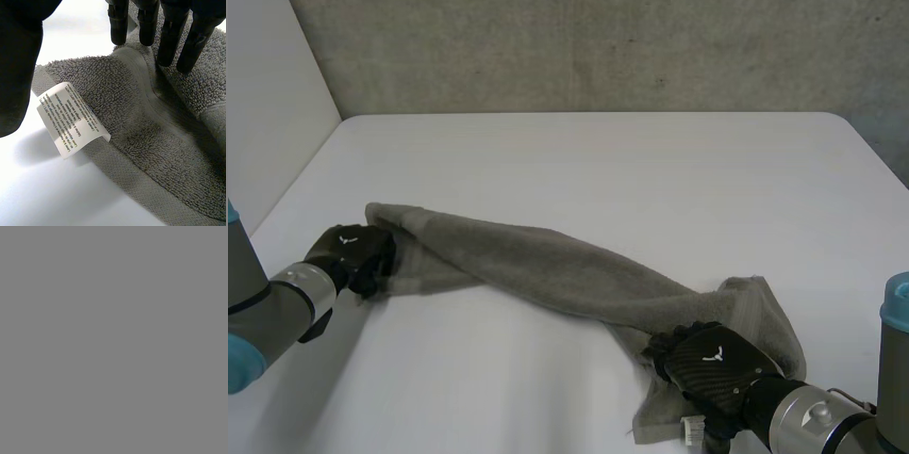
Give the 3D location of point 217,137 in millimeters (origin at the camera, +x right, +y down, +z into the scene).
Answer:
(86, 20, 153)

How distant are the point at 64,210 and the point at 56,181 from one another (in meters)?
0.020

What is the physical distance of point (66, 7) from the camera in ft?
0.873

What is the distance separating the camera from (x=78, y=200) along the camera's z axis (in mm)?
127

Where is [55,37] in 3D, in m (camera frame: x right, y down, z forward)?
(-0.071, -0.094, 0.227)

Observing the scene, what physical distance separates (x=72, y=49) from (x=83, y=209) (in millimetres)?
175

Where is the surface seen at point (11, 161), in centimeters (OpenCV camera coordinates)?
(-7.3, 3.5, 13.1)

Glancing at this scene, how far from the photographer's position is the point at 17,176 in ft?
0.418

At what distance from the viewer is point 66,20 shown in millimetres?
251

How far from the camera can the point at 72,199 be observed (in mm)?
126

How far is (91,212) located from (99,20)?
245mm

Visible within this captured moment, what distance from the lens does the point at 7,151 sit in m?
0.134

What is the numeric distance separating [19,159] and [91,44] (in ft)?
0.530

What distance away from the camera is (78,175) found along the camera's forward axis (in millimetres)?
135

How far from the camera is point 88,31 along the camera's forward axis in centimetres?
24.8

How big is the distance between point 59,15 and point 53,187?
227 mm

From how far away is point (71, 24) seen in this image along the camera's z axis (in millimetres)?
249
